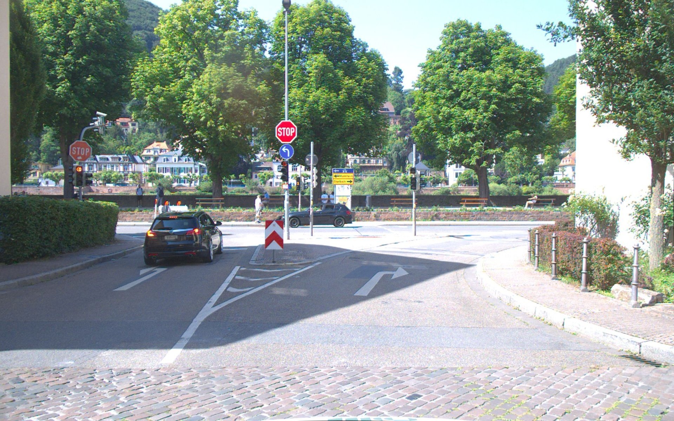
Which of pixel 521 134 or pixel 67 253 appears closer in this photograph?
pixel 67 253

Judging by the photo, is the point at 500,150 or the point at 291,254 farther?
the point at 500,150

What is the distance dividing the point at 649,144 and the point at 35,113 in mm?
23770

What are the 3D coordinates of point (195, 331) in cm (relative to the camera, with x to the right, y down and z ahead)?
(-189, 153, 731)

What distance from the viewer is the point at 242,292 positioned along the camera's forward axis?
10.6 meters

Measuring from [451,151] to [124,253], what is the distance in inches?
1230

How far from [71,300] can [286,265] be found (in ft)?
19.6

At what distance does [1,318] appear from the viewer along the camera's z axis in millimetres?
8365

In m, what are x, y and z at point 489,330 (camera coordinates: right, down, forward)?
(1.90, 1.53, 7.36)

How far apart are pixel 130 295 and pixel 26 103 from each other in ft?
57.3

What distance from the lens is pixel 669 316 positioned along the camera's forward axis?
7455 mm

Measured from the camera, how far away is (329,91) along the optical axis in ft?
140

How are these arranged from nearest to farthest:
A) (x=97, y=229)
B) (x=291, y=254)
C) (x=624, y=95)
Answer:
(x=624, y=95), (x=291, y=254), (x=97, y=229)

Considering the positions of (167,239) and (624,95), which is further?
(167,239)

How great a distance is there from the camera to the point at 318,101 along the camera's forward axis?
133 ft

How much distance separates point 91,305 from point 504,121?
42.2 m

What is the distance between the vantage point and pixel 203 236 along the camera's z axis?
15654 millimetres

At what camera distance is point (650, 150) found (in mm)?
10477

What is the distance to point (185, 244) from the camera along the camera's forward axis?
15.4 m

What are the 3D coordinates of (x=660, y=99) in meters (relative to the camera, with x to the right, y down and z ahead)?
(5.80, -1.88, 10.34)

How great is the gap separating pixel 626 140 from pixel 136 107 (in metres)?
35.9

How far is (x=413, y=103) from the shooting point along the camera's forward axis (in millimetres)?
50788

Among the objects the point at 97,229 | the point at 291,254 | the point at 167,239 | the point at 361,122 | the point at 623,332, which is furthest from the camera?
the point at 361,122
